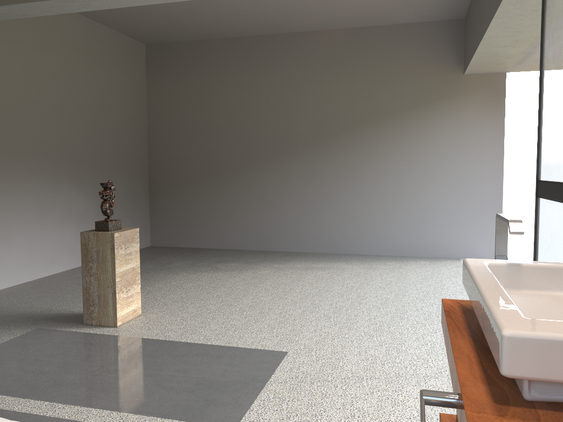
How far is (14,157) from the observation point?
4871 mm

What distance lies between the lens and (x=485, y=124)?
6052 mm

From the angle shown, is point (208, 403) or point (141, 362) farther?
point (141, 362)

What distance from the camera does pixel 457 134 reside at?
6.15m

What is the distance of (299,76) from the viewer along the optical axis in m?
6.62

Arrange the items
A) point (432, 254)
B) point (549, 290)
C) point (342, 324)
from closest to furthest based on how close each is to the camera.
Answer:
1. point (549, 290)
2. point (342, 324)
3. point (432, 254)

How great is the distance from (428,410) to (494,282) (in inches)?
52.6

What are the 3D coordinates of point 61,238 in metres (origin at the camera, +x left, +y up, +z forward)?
(2.50, -0.36, 5.54)

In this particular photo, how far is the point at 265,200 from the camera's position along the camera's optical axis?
6.88 metres

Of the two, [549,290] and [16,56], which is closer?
[549,290]

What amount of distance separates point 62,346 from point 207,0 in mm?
3894

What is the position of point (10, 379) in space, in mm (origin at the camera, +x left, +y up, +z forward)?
(1493, -957, 2682)

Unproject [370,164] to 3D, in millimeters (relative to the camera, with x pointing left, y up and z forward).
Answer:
(-1183, 558, 6455)

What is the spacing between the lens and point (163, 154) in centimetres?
725

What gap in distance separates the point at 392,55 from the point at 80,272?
4.64 m

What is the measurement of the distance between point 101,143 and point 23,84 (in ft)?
4.52

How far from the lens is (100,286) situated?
141 inches

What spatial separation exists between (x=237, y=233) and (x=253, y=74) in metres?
2.25

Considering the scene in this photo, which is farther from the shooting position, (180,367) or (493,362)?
(180,367)

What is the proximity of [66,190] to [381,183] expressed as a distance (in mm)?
3890

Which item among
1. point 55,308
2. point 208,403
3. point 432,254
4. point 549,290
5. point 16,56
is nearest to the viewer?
point 549,290

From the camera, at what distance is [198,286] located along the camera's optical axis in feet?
15.9

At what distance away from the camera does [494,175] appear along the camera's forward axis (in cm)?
607
